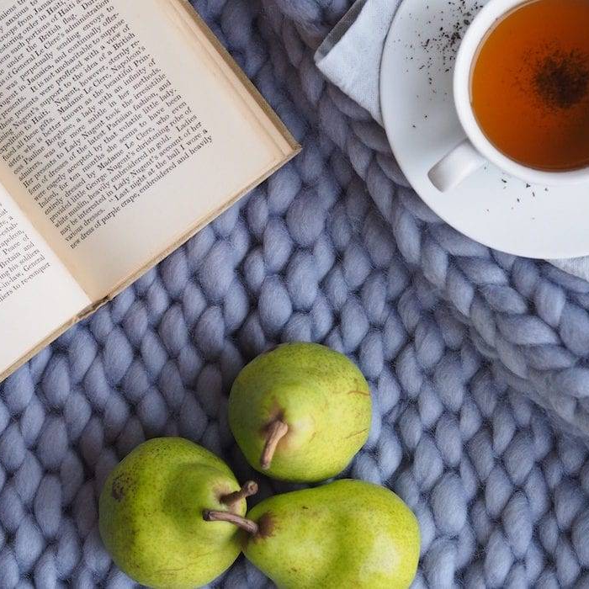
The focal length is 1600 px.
<question>What's the grasp width for the green pear near (300, 411)? Roughly is fine. Tell me briefly.</question>
<answer>About 7 centimeters, judging by the image.</answer>
<question>the depth at the pear stem near (231, 519)? Roughly is fine. Tell me briefly.</question>
<answer>Depth: 70 centimeters.</answer>
